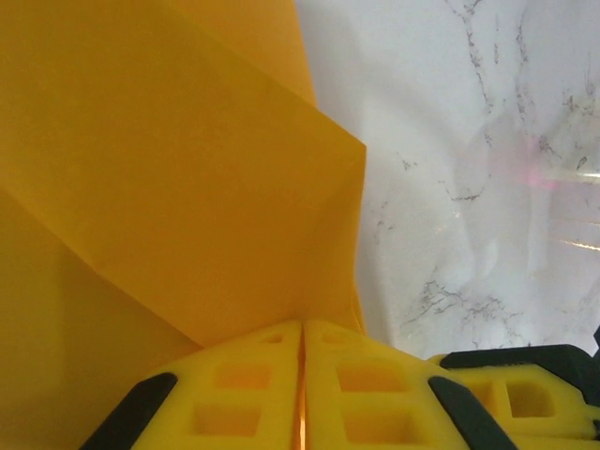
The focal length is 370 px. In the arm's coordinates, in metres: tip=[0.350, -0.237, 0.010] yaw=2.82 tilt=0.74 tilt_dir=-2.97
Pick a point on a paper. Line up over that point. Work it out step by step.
Paper: pixel (188, 169)
Going straight down, the gripper lands at: (302, 337)
Gap right in the image ≈ -0.029 m
Gap up in the image ≈ 0.044 m
Image right, in the arm's axes = (cos(yaw), sin(yaw)) = (cos(2.82), sin(2.82)) = (-0.949, 0.316)
Image up, in the arm's axes = (-sin(yaw), cos(yaw)) = (-0.316, -0.949)
Move = gap right × image right + gap up × image up = -0.029 × (-0.949, 0.316) + 0.044 × (-0.316, -0.949) = (0.014, -0.051) m
New position = tip + move = (0.350, -0.237) + (0.014, -0.051) = (0.364, -0.288) m
Length of the move = √(0.014² + (-0.051)²) = 0.053 m
Lined up already (within 0.02 m)? 0.053 ≥ 0.02, so no
